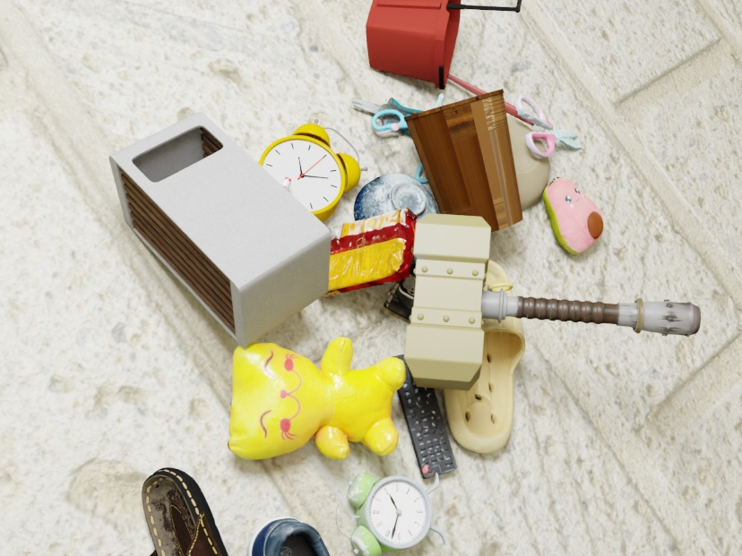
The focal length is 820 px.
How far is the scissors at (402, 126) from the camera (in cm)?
112.9
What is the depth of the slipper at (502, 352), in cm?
102.6
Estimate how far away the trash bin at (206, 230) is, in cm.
89.7
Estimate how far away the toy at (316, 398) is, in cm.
91.9
